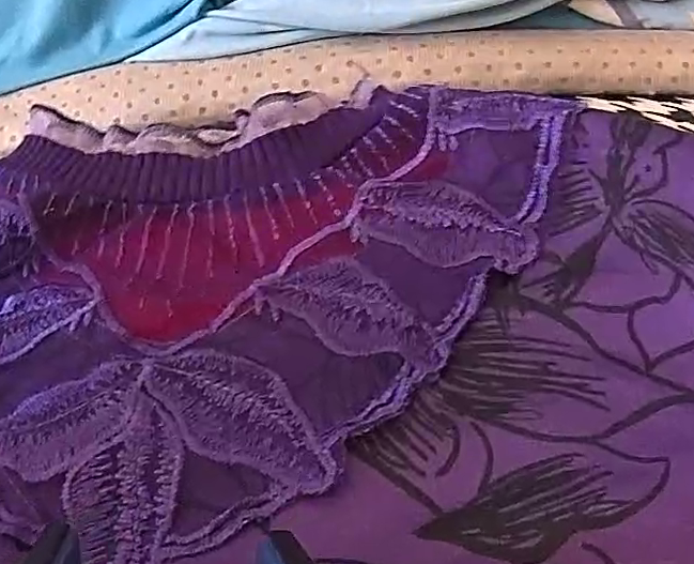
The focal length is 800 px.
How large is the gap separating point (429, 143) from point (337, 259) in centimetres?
5.9

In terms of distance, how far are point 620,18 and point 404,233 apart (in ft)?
0.565

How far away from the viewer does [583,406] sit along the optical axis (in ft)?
0.672

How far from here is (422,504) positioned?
0.621ft

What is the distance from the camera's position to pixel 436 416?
0.209 meters

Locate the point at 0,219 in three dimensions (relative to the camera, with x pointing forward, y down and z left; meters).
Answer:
(0.266, -0.024, 0.122)

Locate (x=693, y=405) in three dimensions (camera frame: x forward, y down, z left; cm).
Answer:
(20.1, 3.0, -9.5)

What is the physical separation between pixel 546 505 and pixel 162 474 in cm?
9.9

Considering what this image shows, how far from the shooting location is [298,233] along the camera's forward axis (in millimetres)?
264

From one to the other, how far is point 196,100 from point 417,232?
13.2 centimetres

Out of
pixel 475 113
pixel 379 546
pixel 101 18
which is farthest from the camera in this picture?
pixel 101 18

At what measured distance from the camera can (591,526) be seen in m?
0.178

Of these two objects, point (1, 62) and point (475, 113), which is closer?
point (475, 113)

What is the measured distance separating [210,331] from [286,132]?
0.280ft

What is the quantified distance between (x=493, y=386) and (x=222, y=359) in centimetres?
7.8

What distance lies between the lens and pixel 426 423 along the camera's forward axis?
0.681 feet

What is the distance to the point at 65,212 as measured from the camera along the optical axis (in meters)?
0.273

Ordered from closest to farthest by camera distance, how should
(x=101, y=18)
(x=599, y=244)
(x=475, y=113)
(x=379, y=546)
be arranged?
(x=379, y=546) → (x=599, y=244) → (x=475, y=113) → (x=101, y=18)

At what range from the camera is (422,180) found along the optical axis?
0.903 ft

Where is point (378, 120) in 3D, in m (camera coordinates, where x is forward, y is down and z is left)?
(0.288, -0.058, -0.013)

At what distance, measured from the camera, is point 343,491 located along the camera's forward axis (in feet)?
0.638

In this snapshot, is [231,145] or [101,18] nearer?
[231,145]
